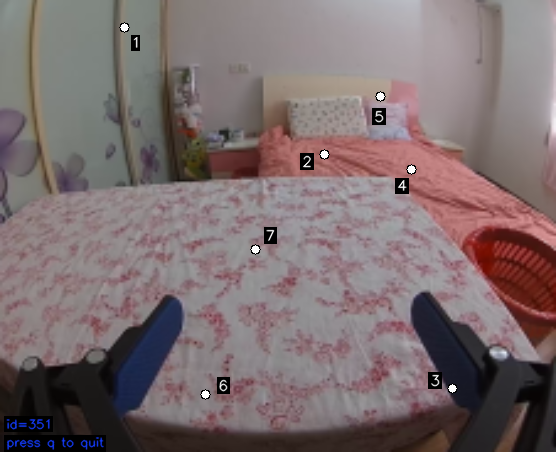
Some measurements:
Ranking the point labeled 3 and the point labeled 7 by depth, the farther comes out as the point labeled 7.
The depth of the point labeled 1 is 1.26 m.
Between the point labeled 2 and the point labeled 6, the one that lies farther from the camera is the point labeled 2.
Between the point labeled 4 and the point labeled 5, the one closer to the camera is the point labeled 4.
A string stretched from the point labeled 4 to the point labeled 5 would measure 1.09 m.
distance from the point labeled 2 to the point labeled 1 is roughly 1.69 m
